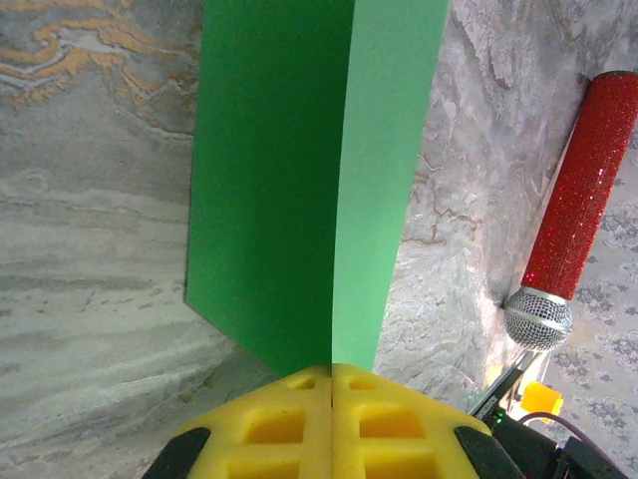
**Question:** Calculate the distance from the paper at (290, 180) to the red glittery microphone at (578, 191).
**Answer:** They're about 30.8 centimeters apart.

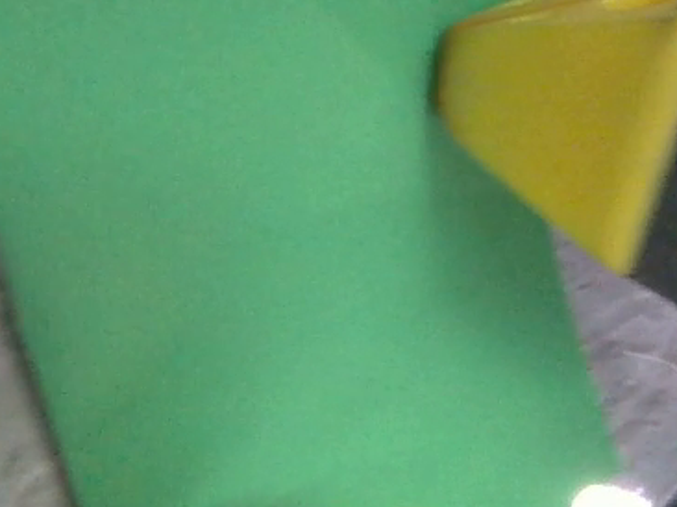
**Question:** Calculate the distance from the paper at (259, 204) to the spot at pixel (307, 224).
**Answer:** They're about 1.0 centimeters apart.

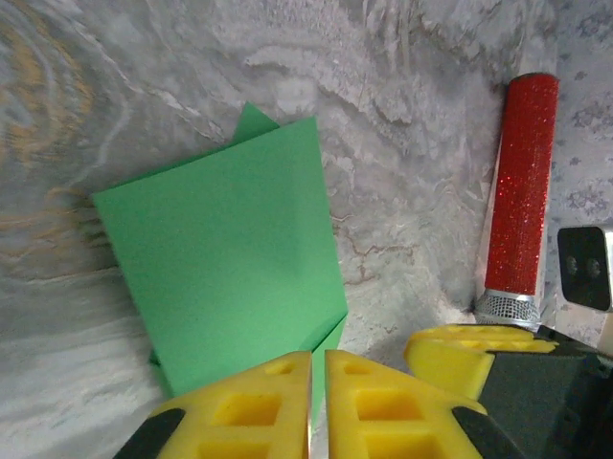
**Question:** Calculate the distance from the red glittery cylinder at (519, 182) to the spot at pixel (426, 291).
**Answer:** They're about 13.2 centimeters apart.

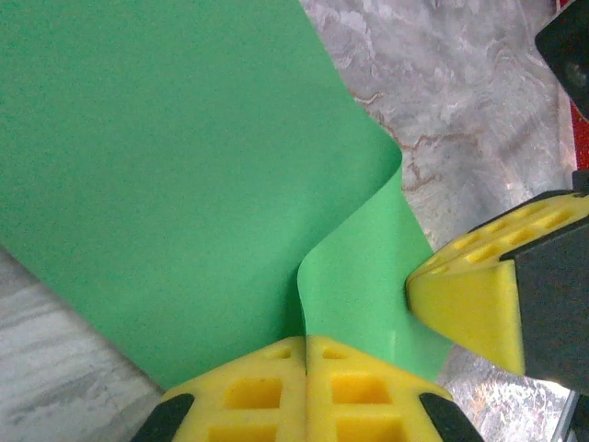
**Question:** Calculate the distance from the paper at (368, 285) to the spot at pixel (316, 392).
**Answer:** They're about 5.8 centimeters apart.

